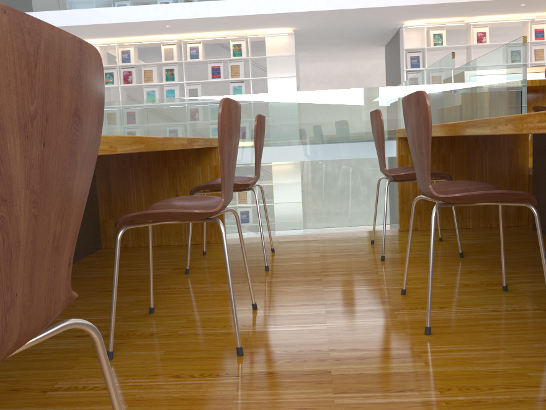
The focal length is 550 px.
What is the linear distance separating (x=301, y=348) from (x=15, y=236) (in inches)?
44.0

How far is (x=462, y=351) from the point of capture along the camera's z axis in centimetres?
143

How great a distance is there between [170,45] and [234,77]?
117cm

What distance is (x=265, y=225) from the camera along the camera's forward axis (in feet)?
10.9

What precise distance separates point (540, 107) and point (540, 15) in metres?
5.41

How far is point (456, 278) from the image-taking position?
2.15 metres

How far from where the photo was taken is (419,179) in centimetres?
174

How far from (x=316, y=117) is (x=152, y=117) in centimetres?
96

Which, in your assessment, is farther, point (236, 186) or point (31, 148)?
point (236, 186)

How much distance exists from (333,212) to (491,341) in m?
1.87

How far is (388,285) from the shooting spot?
210 cm

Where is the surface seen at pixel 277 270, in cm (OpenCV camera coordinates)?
(2, 29, 245)

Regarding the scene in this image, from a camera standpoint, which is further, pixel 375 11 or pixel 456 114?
pixel 375 11

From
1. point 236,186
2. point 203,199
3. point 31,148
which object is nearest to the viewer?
point 31,148

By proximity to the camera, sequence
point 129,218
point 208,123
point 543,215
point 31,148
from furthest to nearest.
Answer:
point 208,123 → point 543,215 → point 129,218 → point 31,148

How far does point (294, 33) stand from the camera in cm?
915

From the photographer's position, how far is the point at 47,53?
521 mm

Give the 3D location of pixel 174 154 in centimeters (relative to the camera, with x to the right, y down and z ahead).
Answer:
(-56, -28, 315)

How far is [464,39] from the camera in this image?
10.5 meters

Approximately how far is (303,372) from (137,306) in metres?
0.87

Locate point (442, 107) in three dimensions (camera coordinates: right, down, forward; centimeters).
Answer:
(101, -58, 325)

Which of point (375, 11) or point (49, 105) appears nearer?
point (49, 105)

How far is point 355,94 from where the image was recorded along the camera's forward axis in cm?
783
